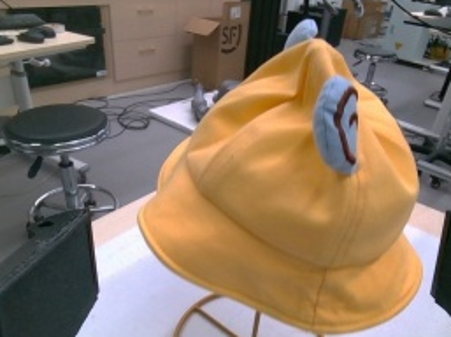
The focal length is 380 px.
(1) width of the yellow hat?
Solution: 175 millimeters
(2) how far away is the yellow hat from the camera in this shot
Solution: 201 millimeters
